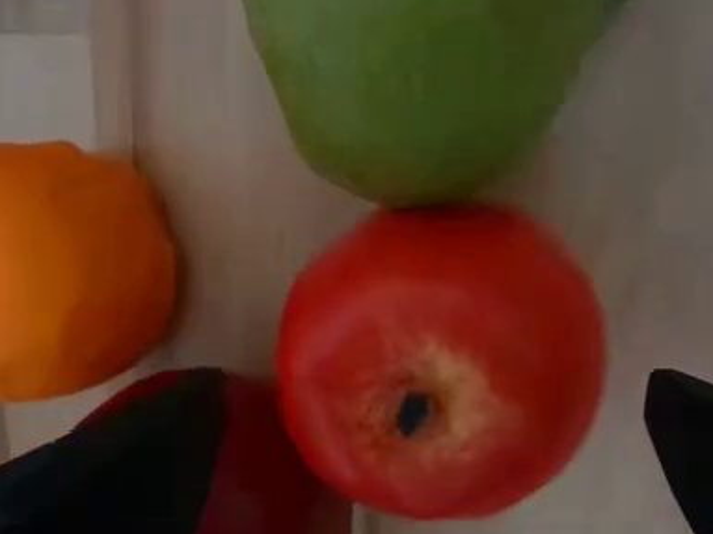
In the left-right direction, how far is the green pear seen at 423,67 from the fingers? Left: 0.5 centimetres.
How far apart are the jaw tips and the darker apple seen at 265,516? Roughly 5.4 centimetres.
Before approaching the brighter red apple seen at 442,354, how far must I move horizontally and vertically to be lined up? Left: 0.1 centimetres, then up: 0.8 centimetres.
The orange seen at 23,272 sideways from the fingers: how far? Left: 9.3 centimetres.
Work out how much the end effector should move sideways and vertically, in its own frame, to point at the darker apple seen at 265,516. Left: 3.8 centimetres, then down: 3.6 centimetres.
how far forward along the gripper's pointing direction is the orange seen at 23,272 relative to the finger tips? Roughly 3.2 centimetres.
